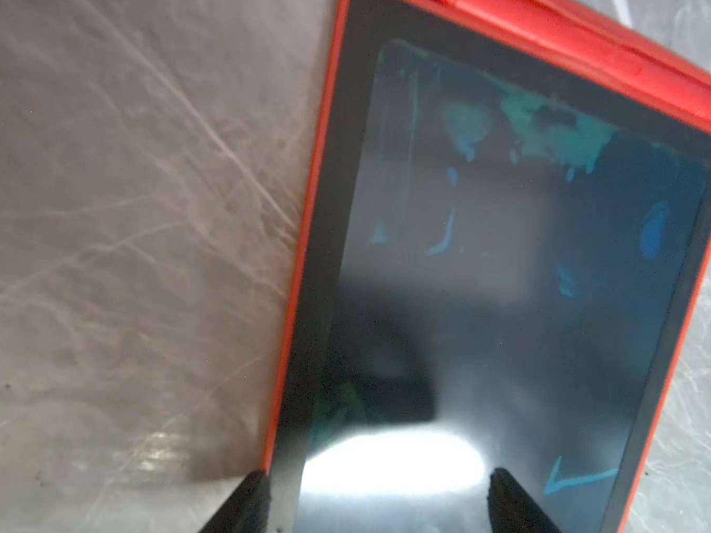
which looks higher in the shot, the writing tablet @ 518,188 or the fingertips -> the writing tablet @ 518,188
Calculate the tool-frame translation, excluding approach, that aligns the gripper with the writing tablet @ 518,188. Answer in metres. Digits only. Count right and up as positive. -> (0.041, 0.066)
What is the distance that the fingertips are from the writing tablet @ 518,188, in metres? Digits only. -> 0.090
